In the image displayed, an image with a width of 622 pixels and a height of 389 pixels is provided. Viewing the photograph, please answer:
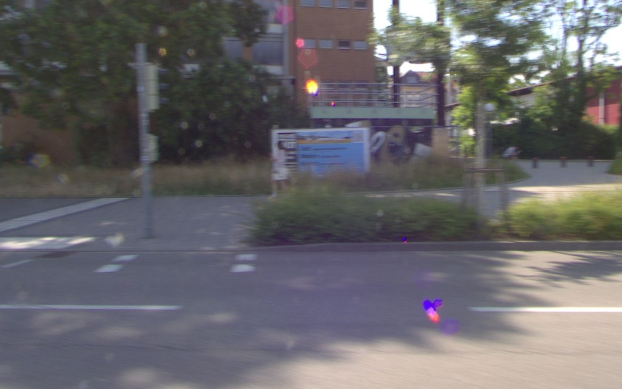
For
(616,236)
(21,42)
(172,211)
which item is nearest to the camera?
(616,236)

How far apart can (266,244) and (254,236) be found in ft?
0.90

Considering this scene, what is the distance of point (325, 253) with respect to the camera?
797 cm

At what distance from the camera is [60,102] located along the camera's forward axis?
1717 centimetres

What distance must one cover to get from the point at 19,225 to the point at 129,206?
266cm

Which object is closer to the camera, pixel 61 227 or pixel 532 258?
pixel 532 258

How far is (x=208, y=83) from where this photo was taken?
19.1m

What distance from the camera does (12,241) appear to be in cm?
992

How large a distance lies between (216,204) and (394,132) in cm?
801

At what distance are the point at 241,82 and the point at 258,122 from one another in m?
7.05

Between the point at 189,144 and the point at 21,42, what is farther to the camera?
the point at 189,144

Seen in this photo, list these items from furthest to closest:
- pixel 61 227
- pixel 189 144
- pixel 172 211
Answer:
pixel 189 144 → pixel 172 211 → pixel 61 227

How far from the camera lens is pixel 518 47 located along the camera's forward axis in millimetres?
7393

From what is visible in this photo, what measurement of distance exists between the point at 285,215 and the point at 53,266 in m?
3.42

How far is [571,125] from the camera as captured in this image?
125 ft

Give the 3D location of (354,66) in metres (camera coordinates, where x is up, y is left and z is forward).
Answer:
(11.52, -4.12, 45.57)

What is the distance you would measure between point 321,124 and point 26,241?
10.9 meters

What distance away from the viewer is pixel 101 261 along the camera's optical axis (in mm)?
7918

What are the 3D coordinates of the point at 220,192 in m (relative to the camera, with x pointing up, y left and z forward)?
(0.08, 2.75, 15.79)

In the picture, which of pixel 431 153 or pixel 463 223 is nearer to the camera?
pixel 463 223

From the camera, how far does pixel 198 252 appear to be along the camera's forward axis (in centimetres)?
845

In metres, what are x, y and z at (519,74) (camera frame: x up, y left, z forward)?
(1.98, -3.56, 8.09)

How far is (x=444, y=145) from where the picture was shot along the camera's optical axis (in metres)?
19.1
